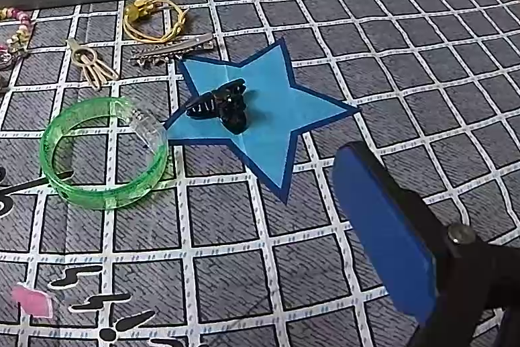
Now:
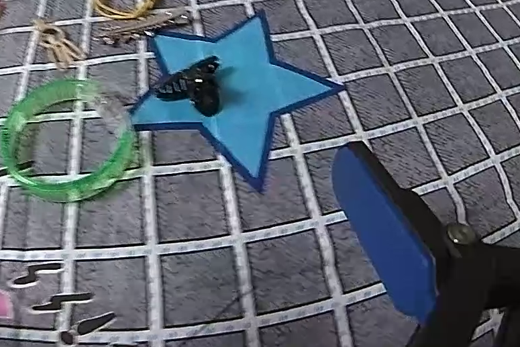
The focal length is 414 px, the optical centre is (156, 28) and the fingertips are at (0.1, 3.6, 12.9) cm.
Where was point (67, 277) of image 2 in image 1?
[106, 278]
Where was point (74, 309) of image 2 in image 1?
[114, 307]
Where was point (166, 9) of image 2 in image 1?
[193, 35]
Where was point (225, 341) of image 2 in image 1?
[256, 334]
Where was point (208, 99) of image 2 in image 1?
[236, 118]
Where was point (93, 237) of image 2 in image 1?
[130, 242]
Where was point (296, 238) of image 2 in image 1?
[318, 242]
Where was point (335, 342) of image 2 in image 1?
[355, 335]
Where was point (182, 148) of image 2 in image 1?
[213, 162]
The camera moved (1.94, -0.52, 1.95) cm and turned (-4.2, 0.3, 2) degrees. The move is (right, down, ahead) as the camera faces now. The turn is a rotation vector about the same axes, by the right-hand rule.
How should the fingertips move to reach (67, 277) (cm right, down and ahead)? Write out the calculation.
Match in image 1: (106, 278)
Lens distortion: too large to triangulate
Estimated depth ≈ 16.1 cm
Right of the camera ≈ -4.1 cm
Down from the camera ≈ 11.3 cm
From the fingertips = (right, down, depth) − fingertips = (-4.1, 11.3, 16.1) − (0.1, 3.6, 12.9) = (-4.2, 7.7, 3.2) cm
Would closing now pinch that exact spot? no
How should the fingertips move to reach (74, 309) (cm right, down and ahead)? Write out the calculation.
Match in image 1: (114, 307)
Lens distortion: too large to triangulate
Estimated depth ≈ 14.8 cm
Right of the camera ≈ -3.6 cm
Down from the camera ≈ 12.2 cm
From the fingertips = (right, down, depth) − fingertips = (-3.6, 12.2, 14.8) − (0.1, 3.6, 12.9) = (-3.7, 8.6, 1.9) cm
Would closing now pinch that exact spot? no
